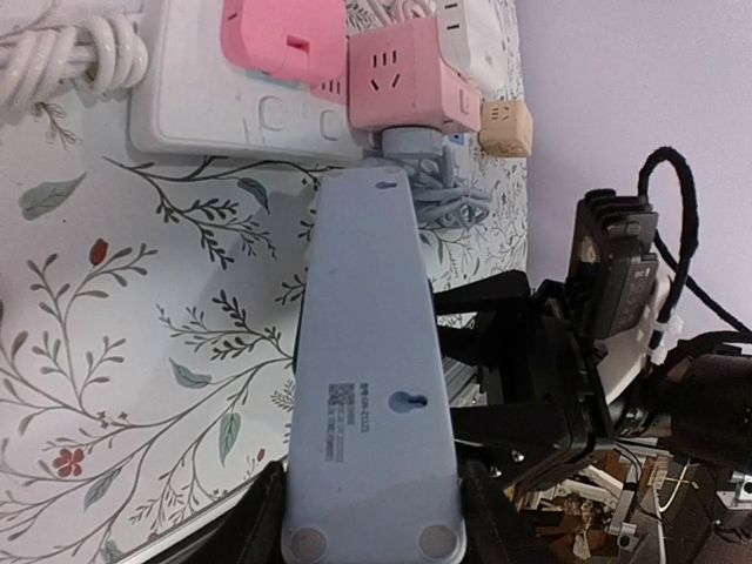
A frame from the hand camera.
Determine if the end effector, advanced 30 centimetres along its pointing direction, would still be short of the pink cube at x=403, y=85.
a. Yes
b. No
b. No
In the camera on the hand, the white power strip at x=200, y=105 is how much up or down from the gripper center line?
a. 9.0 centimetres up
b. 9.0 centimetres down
a. 9.0 centimetres up
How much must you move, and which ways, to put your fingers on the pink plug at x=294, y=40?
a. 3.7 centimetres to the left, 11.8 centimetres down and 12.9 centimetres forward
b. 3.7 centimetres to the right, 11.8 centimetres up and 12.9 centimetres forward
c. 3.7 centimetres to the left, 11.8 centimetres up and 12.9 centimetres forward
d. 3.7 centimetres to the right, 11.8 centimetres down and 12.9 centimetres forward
c. 3.7 centimetres to the left, 11.8 centimetres up and 12.9 centimetres forward
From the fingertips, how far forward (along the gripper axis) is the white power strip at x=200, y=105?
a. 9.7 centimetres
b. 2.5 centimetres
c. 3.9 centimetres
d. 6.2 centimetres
a. 9.7 centimetres
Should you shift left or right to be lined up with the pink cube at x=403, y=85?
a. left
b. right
b. right
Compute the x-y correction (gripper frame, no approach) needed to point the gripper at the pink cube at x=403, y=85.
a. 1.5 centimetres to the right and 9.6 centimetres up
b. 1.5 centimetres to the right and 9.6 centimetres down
a. 1.5 centimetres to the right and 9.6 centimetres up
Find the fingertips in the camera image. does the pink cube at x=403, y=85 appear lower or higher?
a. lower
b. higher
b. higher
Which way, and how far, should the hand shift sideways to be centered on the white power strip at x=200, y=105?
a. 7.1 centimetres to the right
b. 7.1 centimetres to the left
b. 7.1 centimetres to the left
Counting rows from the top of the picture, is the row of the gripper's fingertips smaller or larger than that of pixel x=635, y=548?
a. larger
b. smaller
b. smaller
